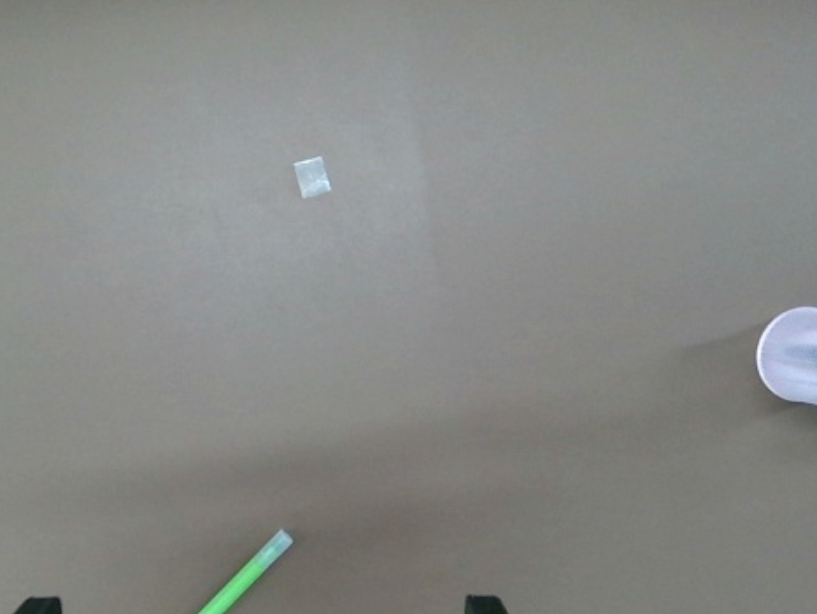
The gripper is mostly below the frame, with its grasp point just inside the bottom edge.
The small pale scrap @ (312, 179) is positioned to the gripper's right.
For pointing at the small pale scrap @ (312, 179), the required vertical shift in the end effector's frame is up.
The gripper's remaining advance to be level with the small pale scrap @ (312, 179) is 416mm.
